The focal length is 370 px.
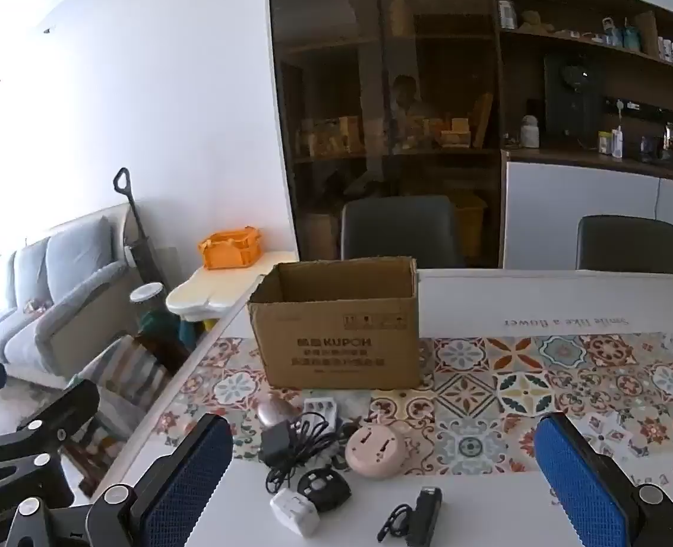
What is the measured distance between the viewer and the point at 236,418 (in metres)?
0.498

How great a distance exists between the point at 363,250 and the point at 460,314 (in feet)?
1.810

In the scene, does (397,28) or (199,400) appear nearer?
(199,400)

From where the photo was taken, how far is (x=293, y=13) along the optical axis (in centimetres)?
116.9

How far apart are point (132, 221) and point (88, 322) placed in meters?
0.652

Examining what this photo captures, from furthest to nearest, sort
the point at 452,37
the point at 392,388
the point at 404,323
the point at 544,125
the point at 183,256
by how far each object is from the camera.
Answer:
1. the point at 183,256
2. the point at 544,125
3. the point at 452,37
4. the point at 392,388
5. the point at 404,323

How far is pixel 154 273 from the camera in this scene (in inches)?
75.72

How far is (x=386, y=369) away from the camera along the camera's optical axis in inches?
19.30

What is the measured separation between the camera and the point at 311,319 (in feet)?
1.575

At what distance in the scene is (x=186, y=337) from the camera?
159.8cm

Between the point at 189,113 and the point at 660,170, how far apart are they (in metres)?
2.228

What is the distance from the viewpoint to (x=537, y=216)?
1.157 metres

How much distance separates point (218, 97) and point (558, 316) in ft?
5.968

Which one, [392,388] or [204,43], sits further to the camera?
[204,43]

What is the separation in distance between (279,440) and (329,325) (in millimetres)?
163

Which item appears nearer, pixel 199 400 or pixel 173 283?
pixel 199 400

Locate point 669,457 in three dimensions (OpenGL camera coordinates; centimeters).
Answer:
(41.7, -22.5, -27.3)

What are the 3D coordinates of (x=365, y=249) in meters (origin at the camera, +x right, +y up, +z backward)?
(0.091, 0.077, -1.183)

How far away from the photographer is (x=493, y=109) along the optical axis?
1.169 metres

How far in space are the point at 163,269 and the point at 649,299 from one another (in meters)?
2.404

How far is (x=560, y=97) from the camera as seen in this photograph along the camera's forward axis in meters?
1.244

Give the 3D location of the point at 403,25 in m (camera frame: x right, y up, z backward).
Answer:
(0.215, 0.949, -1.143)

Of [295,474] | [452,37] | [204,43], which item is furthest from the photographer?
[204,43]
